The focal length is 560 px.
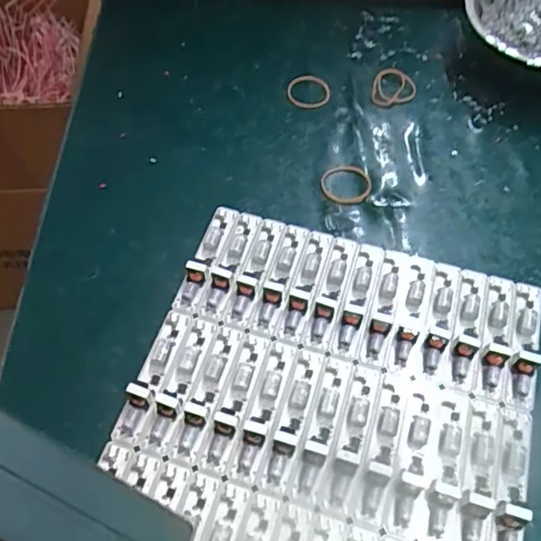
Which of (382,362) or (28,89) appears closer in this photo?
(382,362)

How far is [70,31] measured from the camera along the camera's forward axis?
0.912m

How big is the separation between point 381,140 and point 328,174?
0.142 ft

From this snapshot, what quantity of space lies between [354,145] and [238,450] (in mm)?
209

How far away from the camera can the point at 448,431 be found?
0.269m

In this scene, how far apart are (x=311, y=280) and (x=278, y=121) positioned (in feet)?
0.424

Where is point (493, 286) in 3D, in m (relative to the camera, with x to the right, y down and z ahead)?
(0.124, 0.009, 0.314)

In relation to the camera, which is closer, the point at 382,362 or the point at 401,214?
the point at 382,362

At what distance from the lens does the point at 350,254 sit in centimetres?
32.8

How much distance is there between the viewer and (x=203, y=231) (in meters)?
0.342

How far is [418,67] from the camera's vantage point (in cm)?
41.2

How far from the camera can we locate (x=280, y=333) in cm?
30.2

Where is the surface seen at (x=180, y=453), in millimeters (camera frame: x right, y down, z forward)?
(-43, 88, 269)

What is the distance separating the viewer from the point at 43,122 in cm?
69.3

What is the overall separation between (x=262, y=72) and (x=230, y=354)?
0.223 metres

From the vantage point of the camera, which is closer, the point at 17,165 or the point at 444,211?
the point at 444,211

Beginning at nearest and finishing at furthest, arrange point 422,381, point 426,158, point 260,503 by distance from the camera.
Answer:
1. point 260,503
2. point 422,381
3. point 426,158

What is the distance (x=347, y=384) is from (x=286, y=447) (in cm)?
4.7

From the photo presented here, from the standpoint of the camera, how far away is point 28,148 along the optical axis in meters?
0.741

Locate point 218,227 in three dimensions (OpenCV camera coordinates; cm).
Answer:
(-3.2, -2.6, 33.8)

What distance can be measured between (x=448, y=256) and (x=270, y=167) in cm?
12.5

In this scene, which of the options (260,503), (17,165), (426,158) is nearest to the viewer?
(260,503)

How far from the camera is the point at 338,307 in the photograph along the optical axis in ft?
0.985
